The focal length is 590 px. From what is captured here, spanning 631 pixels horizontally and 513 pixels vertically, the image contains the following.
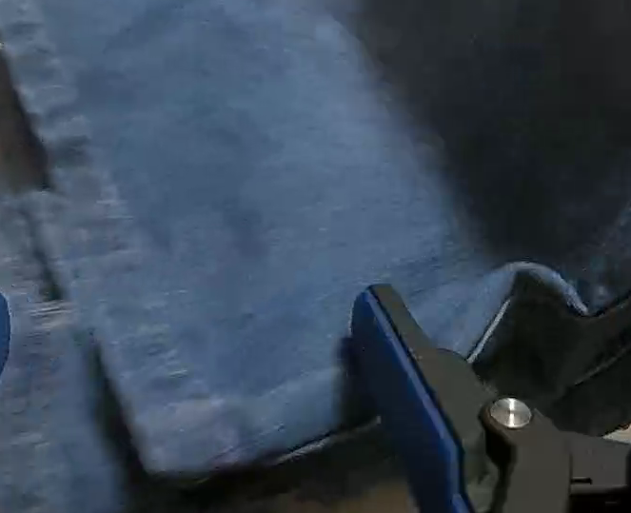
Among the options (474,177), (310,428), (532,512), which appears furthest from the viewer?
(474,177)

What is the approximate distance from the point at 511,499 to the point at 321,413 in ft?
0.163

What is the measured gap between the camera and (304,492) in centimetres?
15.8

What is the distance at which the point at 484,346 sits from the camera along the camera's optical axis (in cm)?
12.8

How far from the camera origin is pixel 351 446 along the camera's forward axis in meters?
0.168

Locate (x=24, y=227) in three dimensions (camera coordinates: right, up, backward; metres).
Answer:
(-0.099, 0.008, -0.185)

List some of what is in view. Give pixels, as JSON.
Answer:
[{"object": "jeans", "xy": [290, 120]}]

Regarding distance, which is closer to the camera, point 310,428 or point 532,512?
point 532,512

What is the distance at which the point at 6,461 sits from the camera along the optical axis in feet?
0.430

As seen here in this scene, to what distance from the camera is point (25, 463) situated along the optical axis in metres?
0.130

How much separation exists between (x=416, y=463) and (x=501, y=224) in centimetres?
7.5

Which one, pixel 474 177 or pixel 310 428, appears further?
pixel 474 177

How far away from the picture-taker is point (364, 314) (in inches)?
4.54

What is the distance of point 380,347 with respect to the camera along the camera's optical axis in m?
0.106

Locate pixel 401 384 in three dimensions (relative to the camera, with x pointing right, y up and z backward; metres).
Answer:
(0.015, -0.021, -0.096)

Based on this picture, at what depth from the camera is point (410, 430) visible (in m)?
0.091

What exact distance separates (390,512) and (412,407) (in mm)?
84

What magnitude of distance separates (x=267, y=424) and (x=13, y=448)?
2.86 inches
